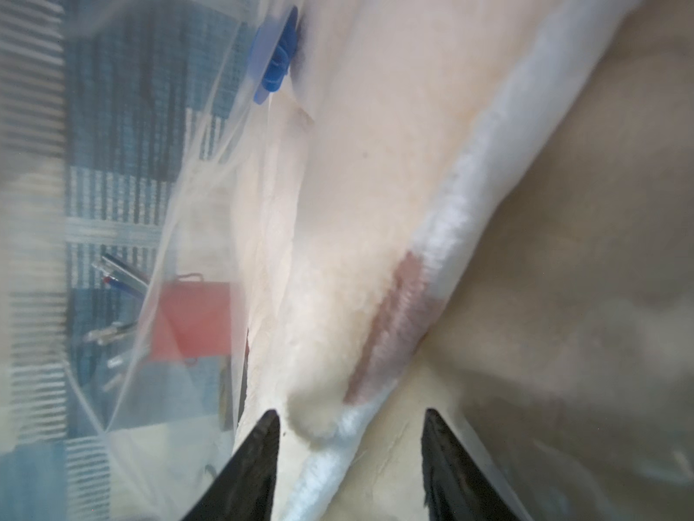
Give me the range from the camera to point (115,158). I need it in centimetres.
43.8
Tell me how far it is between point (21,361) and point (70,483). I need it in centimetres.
23.6
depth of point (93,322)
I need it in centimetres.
47.9
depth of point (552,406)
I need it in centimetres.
7.4
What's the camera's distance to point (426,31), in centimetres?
6.0
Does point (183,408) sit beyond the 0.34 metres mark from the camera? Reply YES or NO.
YES
